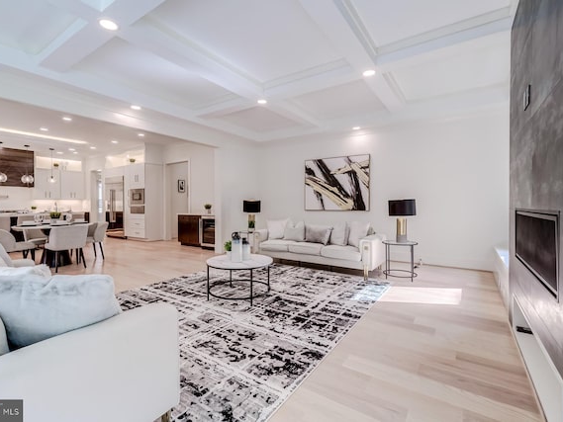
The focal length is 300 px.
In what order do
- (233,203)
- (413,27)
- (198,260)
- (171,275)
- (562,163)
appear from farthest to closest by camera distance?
(233,203) → (198,260) → (171,275) → (413,27) → (562,163)

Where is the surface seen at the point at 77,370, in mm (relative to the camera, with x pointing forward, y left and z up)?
(1062, 750, -585)

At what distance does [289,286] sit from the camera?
408 centimetres

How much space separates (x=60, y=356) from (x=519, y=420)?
223 cm

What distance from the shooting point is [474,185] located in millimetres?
5027

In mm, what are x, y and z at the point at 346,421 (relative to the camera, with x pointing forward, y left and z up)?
(1600, -346, -1127)

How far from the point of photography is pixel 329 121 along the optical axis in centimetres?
598

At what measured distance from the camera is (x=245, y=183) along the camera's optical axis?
24.0ft

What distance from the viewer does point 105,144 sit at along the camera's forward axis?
26.9 ft

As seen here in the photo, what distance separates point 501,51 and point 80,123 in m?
6.95

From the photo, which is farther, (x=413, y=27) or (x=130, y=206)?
(x=130, y=206)

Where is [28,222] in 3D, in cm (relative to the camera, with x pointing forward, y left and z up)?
(532, 470, -22)

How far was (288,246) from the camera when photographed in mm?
5156

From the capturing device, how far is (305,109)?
5320 mm

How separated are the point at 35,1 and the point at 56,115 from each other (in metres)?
3.27

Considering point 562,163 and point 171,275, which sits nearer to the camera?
point 562,163

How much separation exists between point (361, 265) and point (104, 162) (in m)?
9.09

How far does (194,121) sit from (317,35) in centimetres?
300

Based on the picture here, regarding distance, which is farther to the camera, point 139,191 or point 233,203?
point 139,191

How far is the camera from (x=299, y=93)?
420 cm

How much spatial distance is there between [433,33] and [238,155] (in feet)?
15.8

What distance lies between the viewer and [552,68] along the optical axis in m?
1.50

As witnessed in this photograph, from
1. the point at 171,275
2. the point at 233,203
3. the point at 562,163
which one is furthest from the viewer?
the point at 233,203
